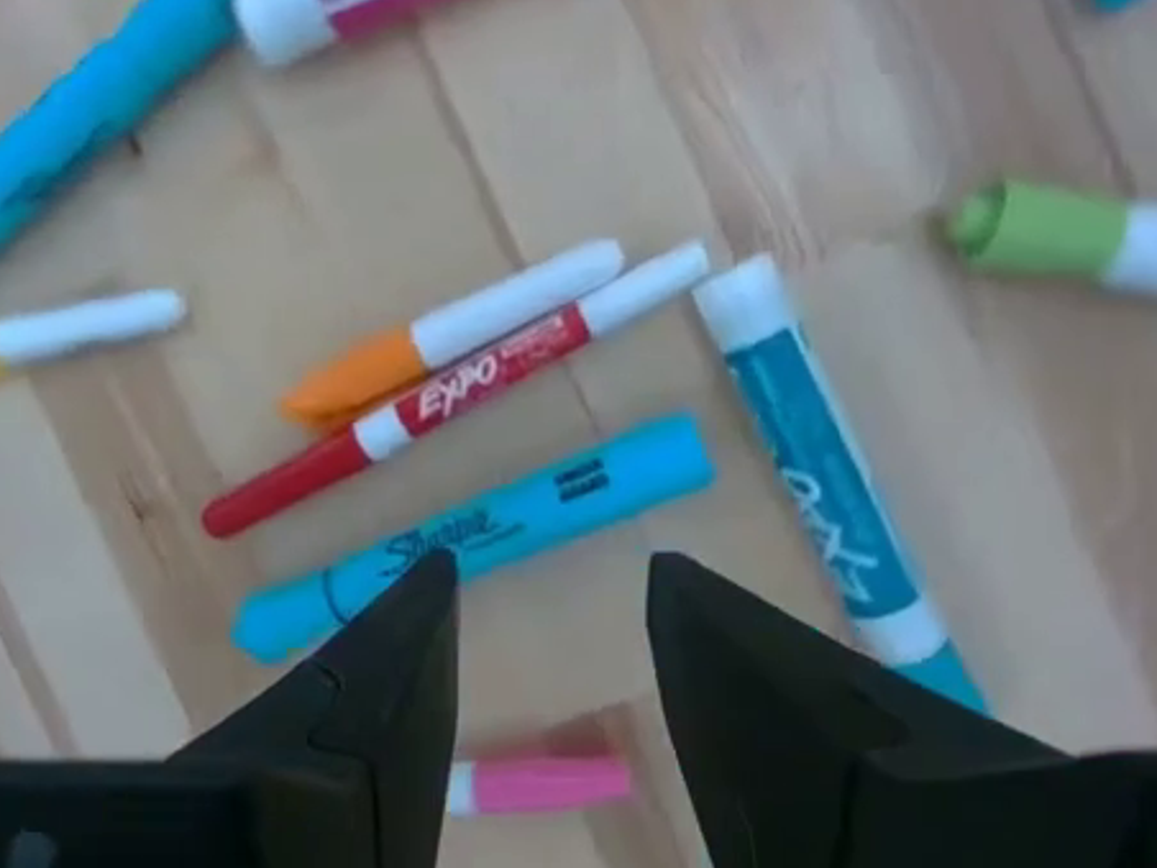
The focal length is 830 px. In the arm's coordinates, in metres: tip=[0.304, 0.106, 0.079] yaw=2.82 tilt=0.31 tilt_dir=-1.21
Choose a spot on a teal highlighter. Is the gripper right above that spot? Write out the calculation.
Teal highlighter: pixel (643, 469)
Going straight down, the gripper lands at: (590, 481)
Gap right in the image ~ 0.012 m
Gap up in the image ~ 0.003 m
Image right, in the arm's axes = (cos(yaw), sin(yaw)) = (cos(2.82), sin(2.82)) = (-0.949, 0.316)
Image up, in the arm's axes = (-sin(yaw), cos(yaw)) = (-0.316, -0.949)
Move = gap right * image right + gap up * image up = 0.012 * (-0.949, 0.316) + 0.003 * (-0.316, -0.949) = (-0.012, 0.001) m
Target = tip + move = (0.304, 0.106) + (-0.012, 0.001) = (0.292, 0.107) m
Distance to move = sqrt((-0.012)**2 + 0.001**2) = 0.012 m
Lined up (within 0.02 m)? 0.012 < 0.02, so yes
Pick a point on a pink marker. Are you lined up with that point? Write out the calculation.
Pink marker: pixel (303, 11)
Going straight down, the gripper lands at: (590, 481)
Gap right in the image ~ -0.064 m
Gap up in the image ~ 0.104 m
Image right, in the arm's axes = (cos(yaw), sin(yaw)) = (cos(2.82), sin(2.82)) = (-0.949, 0.316)
Image up, in the arm's axes = (-sin(yaw), cos(yaw)) = (-0.316, -0.949)
Move = gap right * image right + gap up * image up = -0.064 * (-0.949, 0.316) + 0.104 * (-0.316, -0.949) = (0.028, -0.119) m
Target = tip + move = (0.304, 0.106) + (0.028, -0.119) = (0.332, -0.013) m
Distance to move = sqrt(0.028**2 + (-0.119)**2) = 0.122 m
Lined up (within 0.02 m)? 0.122 >= 0.02, so no
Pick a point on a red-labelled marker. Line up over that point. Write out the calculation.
Red-labelled marker: pixel (497, 367)
Going straight down, the gripper lands at: (590, 481)
Gap right in the image ~ -0.022 m
Gap up in the image ~ 0.025 m
Image right, in the arm's axes = (cos(yaw), sin(yaw)) = (cos(2.82), sin(2.82)) = (-0.949, 0.316)
Image up, in the arm's axes = (-sin(yaw), cos(yaw)) = (-0.316, -0.949)
Move = gap right * image right + gap up * image up = -0.022 * (-0.949, 0.316) + 0.025 * (-0.316, -0.949) = (0.013, -0.031) m
Target = tip + move = (0.304, 0.106) + (0.013, -0.031) = (0.317, 0.075) m
Distance to move = sqrt(0.013**2 + (-0.031)**2) = 0.034 m
Lined up already (within 0.02 m)? 0.034 >= 0.02, so no
